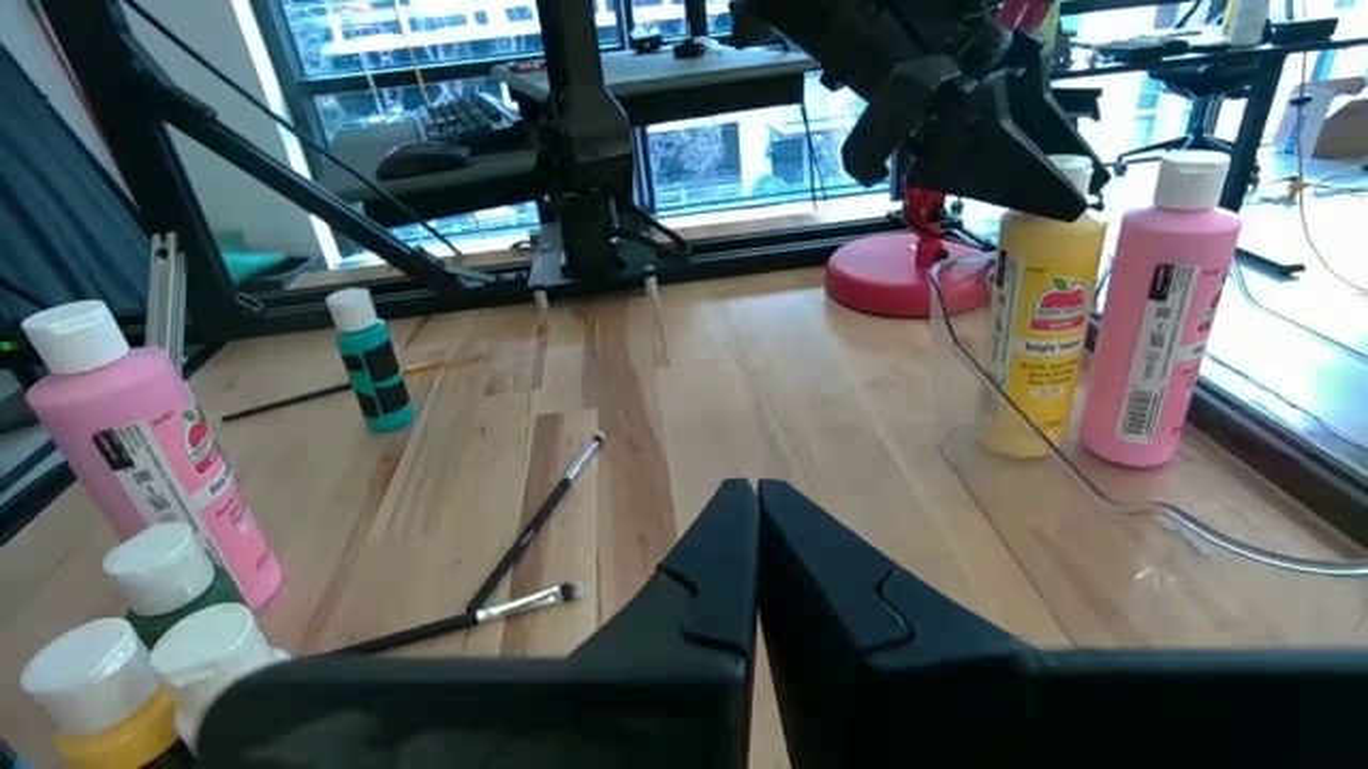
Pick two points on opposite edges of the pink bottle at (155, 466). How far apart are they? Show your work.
Actual size ≈ 12.7 cm
Opposite edges: (53, 309), (212, 554)
Size in the image = √((212 - 53)² + (554 - 309)²) = 292 px
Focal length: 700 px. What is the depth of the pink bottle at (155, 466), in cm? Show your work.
Distance = focal length × actual size / size in the image = 700 × 12.7 / 292 = 30.4 cm
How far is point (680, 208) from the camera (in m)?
3.526
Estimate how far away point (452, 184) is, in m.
0.925
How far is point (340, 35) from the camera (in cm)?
309.4
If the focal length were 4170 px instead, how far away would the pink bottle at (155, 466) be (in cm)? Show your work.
Distance = focal length × actual size / size in the image = 4170 × 12.7 / 292 = 181.4 cm
